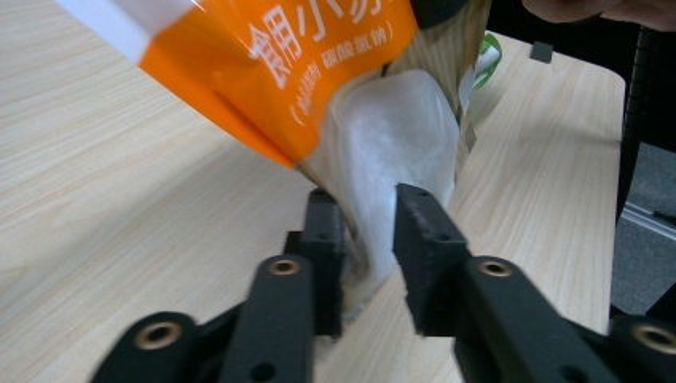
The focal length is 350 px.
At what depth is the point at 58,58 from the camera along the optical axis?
273 mm

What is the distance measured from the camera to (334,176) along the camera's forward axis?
9.5cm

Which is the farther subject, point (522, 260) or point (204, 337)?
point (522, 260)

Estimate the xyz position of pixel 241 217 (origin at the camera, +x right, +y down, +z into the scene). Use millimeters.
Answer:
(-52, 14, 187)

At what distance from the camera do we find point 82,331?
5.55 inches

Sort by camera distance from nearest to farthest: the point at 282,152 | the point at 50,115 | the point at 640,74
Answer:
the point at 282,152 < the point at 50,115 < the point at 640,74

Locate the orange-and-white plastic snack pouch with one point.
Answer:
[295,72]

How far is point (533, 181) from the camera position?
0.750 feet

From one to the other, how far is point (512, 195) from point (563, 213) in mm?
31

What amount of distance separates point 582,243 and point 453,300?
16.5cm

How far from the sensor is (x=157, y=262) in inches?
6.48

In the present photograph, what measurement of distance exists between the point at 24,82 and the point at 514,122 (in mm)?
367

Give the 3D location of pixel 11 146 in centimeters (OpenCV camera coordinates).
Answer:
(-19.5, -2.7, 20.5)

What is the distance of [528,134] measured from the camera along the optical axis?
0.26 m

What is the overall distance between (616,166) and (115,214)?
1.068 ft

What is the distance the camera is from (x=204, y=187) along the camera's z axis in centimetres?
19.8

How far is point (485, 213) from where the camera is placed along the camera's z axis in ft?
0.68

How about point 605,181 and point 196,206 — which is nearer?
point 196,206
